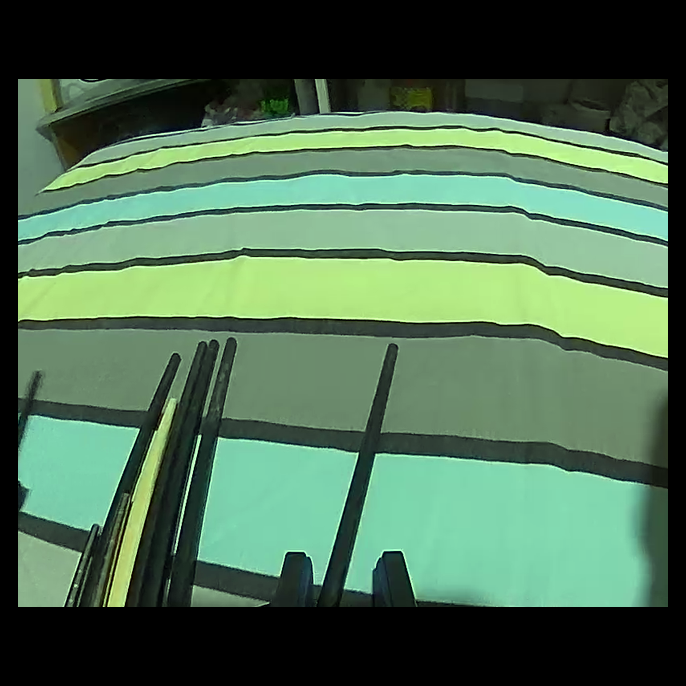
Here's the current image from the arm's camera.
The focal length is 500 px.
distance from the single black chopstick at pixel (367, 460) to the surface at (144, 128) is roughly 134.2 centimeters
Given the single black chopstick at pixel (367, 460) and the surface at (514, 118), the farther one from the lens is the surface at (514, 118).
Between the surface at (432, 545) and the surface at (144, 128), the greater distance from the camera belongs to the surface at (144, 128).
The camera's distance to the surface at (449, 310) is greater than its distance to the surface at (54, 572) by 6.5 centimeters.
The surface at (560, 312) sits 18.4 centimeters from the camera.
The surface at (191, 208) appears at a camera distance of 29.8 centimeters.
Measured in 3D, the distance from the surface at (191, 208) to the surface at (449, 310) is 19.0 centimeters.
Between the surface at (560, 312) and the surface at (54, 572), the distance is 20.6 centimeters.
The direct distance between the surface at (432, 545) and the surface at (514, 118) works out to 135.4 centimeters.
